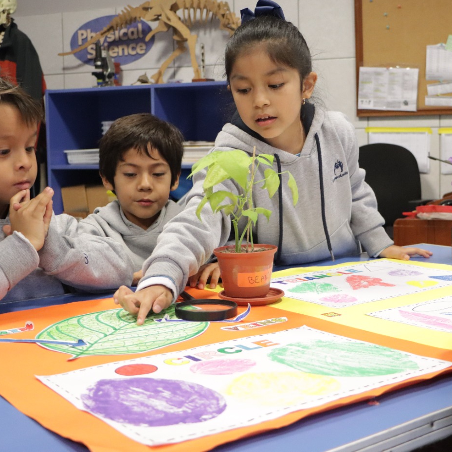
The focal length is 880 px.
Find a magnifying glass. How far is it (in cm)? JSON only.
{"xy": [204, 309], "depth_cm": 144.1}
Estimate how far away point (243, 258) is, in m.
1.502
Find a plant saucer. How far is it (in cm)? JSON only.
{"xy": [256, 300], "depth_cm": 149.0}
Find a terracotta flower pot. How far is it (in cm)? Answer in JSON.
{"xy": [245, 270], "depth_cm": 150.3}
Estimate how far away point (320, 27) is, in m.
3.942
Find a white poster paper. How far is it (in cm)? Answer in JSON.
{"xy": [233, 383], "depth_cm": 112.8}
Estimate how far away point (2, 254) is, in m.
1.467
